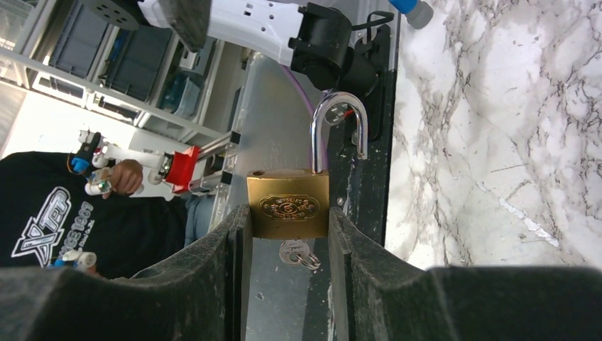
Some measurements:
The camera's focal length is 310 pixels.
Q1. Depth estimate for the person located at (50,227), please. [centimetres] Tell me briefly.
A1. About 83.2 cm from the camera.

Q2. is the camera less than 98 cm away from point (395,138)
A2. Yes.

Q3. How far is point (490,82) from where the picture was taken in centimetres? Tell me briefly.
A3. Looks like 32.9 cm.

Q4. How far back from the lens is point (558,130) in centimetres? Tell me briefly.
A4. Approximately 26.6 cm.

Q5. Checking: how far is point (248,181) from my camera right now in centimetres? Answer in a sentence.
A5. It's about 13.7 cm away.

Q6. Measure point (558,130) to the person located at (50,227), straight line. [centimetres] Tell me briefly.
A6. ~109.1 cm

Q7. Could you estimate how far point (516,196) is from the camera in centimetres? Tell me briefly.
A7. Roughly 27.7 cm from the viewpoint.

Q8. Give me the depth of point (112,77). [centimetres] Tell me briefly.
A8. 172.4 cm or so.

